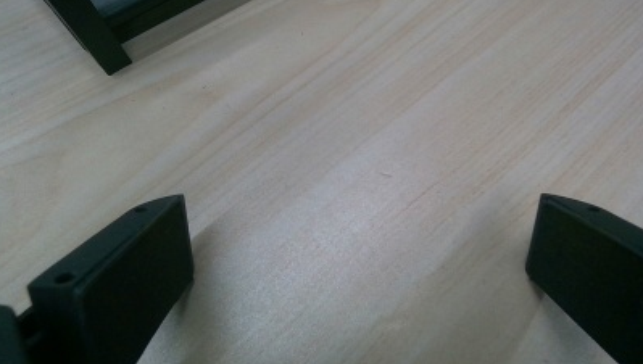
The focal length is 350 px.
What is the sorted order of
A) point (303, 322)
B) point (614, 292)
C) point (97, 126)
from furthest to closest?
1. point (97, 126)
2. point (303, 322)
3. point (614, 292)

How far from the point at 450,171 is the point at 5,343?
0.137m

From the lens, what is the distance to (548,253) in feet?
0.284

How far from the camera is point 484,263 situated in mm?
125

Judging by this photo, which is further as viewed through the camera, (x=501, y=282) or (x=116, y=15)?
(x=116, y=15)

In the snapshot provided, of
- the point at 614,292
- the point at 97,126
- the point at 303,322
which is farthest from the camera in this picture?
the point at 97,126

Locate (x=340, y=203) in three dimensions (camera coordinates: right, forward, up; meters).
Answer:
(0.008, 0.138, -0.009)

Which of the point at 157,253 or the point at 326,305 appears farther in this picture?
the point at 326,305

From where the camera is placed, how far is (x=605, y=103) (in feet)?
0.508

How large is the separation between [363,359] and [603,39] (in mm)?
190

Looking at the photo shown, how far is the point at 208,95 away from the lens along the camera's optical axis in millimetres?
167

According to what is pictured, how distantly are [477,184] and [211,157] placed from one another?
0.111 meters

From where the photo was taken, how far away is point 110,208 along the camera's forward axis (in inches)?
5.55

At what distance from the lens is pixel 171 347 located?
0.334 ft

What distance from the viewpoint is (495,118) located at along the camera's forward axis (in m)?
0.154

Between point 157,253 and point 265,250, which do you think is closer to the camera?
point 157,253

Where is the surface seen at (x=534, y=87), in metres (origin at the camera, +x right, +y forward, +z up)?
(0.098, 0.160, 0.044)

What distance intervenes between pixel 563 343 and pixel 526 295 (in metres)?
0.017

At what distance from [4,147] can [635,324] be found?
227mm

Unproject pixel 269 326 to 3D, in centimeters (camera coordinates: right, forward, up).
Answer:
(-1.7, 11.8, -4.9)

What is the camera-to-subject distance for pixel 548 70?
0.540ft

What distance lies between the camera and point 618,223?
0.074 meters

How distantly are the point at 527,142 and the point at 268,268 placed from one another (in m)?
0.119
